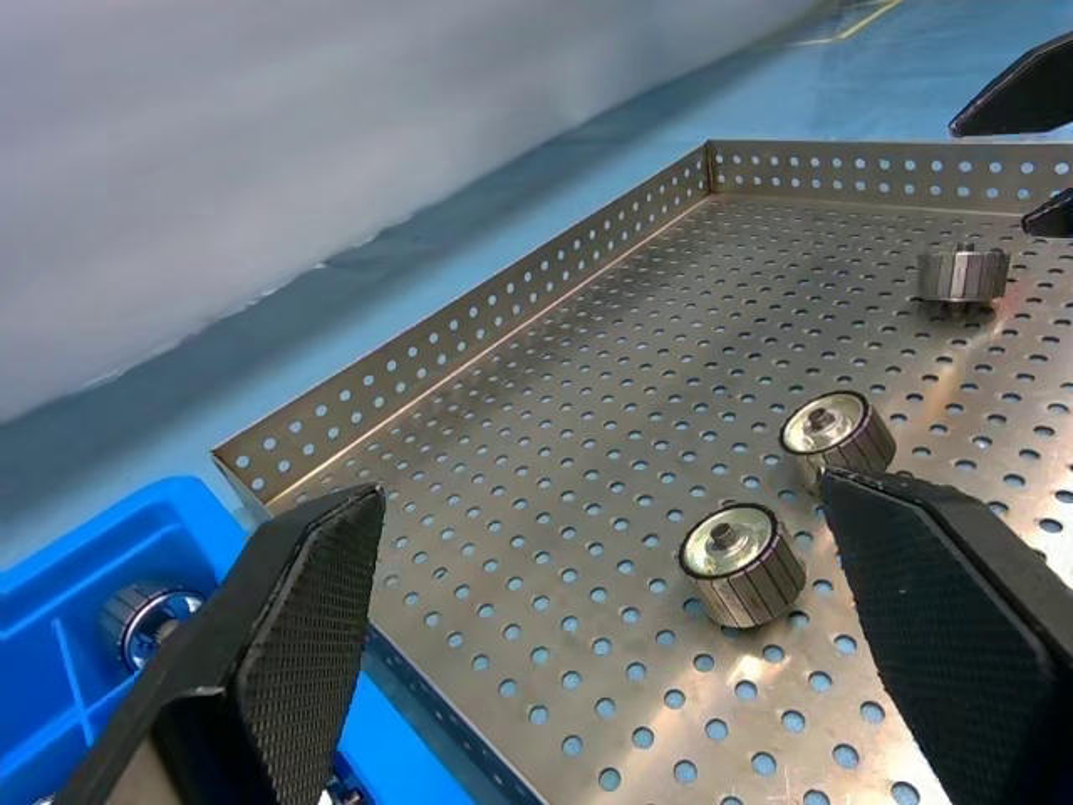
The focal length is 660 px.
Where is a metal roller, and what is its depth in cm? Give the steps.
Pixel: (740, 557)
Opposite edges: (712, 515), (773, 618)
Apparent span = sqrt((773 - 712)**2 + (618 - 515)**2) = 120 px
Real span ~ 4.0 cm
Distance from the camera = focal length * real span / apparent span = 660 * 4.0 / 120 = 22.0 cm
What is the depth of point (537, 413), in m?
0.371
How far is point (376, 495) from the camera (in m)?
0.098
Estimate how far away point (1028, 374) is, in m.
0.303
